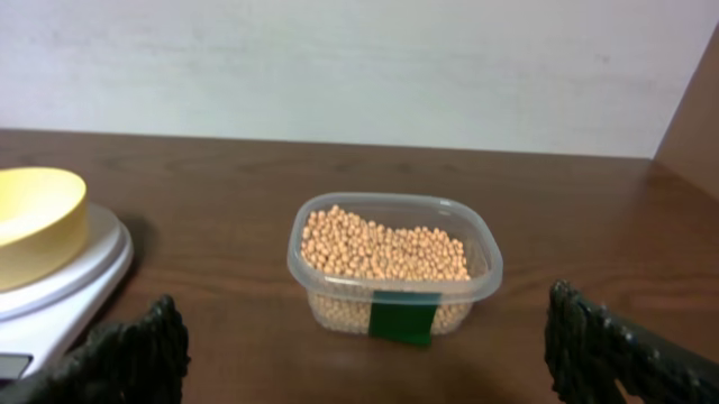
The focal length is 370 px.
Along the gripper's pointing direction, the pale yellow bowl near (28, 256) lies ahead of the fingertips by 5.5 inches.
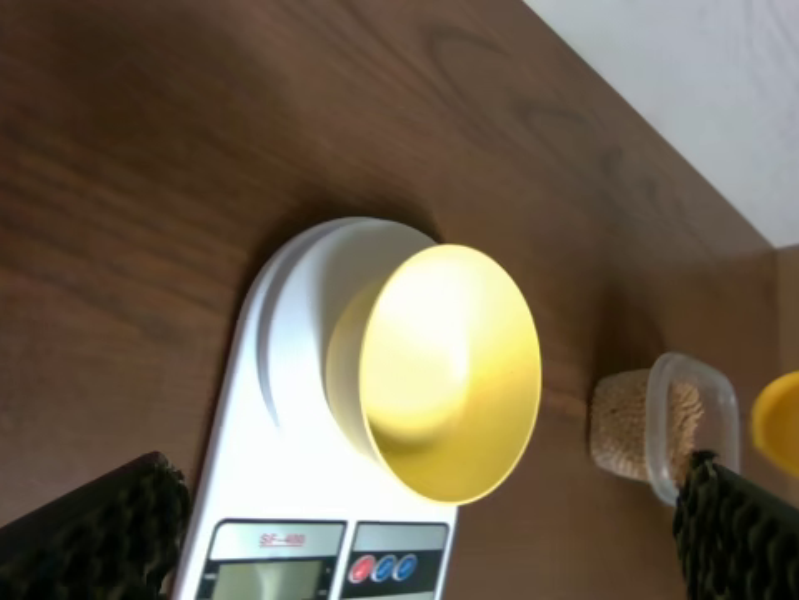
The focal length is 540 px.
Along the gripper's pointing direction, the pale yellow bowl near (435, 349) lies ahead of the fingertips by 7.2 inches.
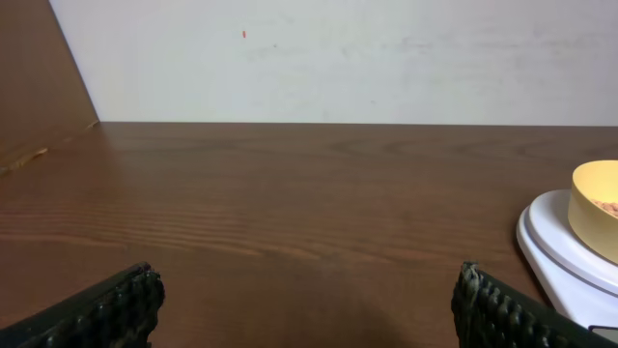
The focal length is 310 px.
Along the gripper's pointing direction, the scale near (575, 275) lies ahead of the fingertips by 4.8 inches.
